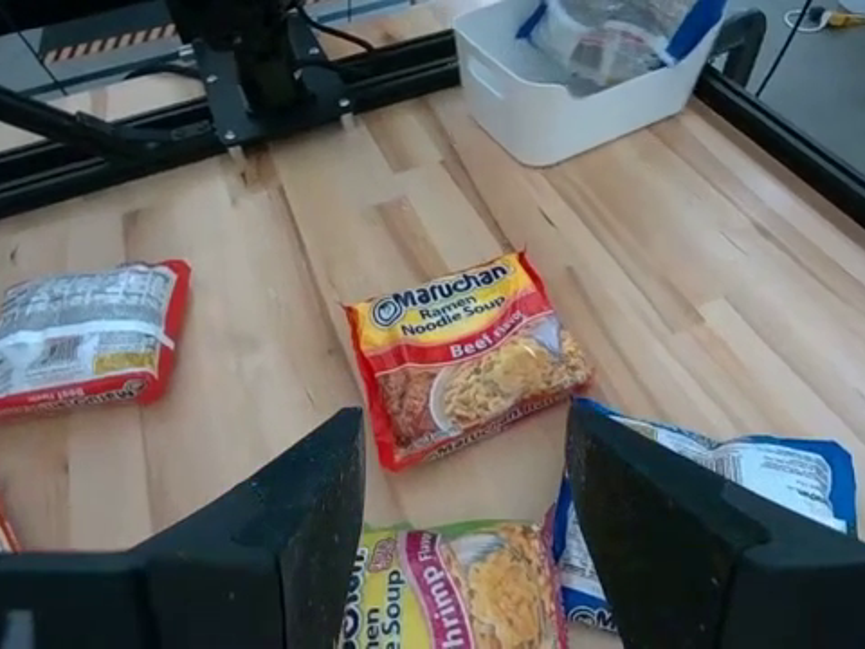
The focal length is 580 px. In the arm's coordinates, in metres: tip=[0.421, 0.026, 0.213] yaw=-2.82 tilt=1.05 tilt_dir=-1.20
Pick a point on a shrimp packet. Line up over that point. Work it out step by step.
Shrimp packet: pixel (449, 586)
Spot straight below the gripper: below the picture
Gap right in the picture ≈ -0.013 m
Gap up in the picture ≈ 0.020 m
Picture right, in the arm's axes = (cos(yaw), sin(yaw)) = (cos(-2.82), sin(-2.82)) = (-0.949, -0.316)
Picture up, in the arm's axes = (-sin(yaw), cos(yaw)) = (0.316, -0.949)
Move = gap right × picture right + gap up × picture up = -0.013 × (-0.949, -0.316) + 0.020 × (0.316, -0.949) = (0.019, -0.015) m
New position = tip + move = (0.421, 0.026) + (0.019, -0.015) = (0.440, 0.011) m
Distance to move = √(0.019² + (-0.015)²) = 0.024 m
Lined up to begin with (within 0.02 m)? 0.024 ≥ 0.02, so no
